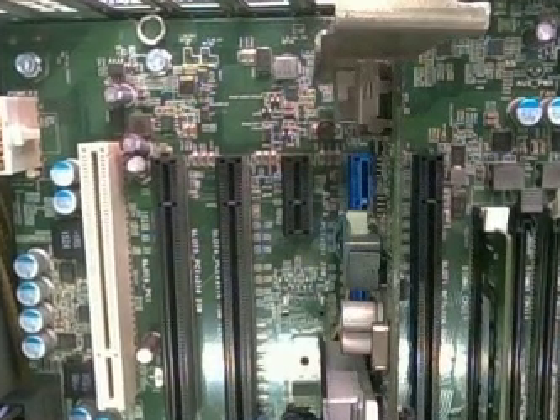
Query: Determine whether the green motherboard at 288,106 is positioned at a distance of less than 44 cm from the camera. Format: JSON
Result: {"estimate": true}
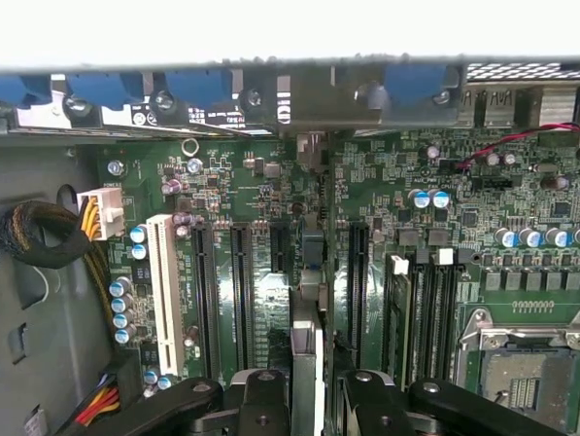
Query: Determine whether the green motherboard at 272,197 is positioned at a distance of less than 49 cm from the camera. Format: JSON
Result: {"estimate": true}
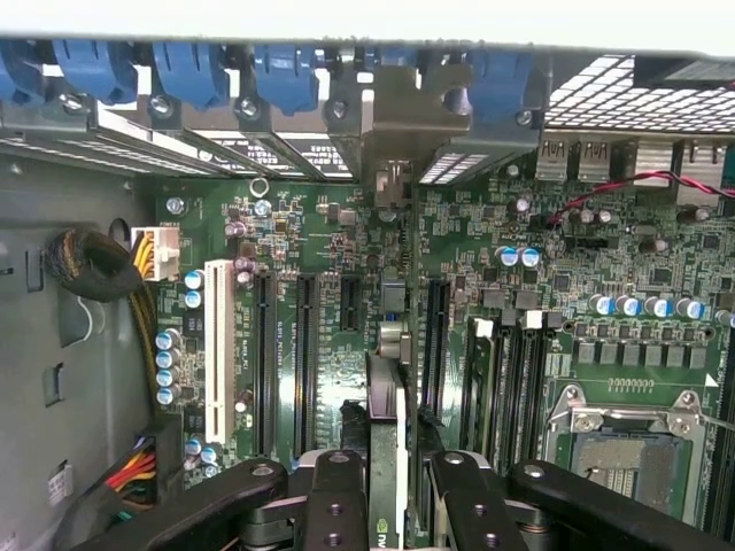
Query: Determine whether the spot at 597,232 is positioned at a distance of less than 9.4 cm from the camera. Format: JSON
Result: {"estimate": false}
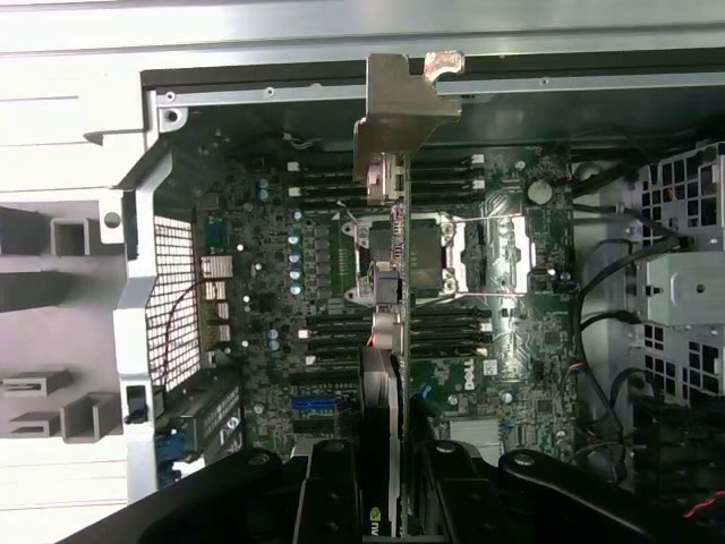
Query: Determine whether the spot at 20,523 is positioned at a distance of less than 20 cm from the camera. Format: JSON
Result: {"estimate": false}
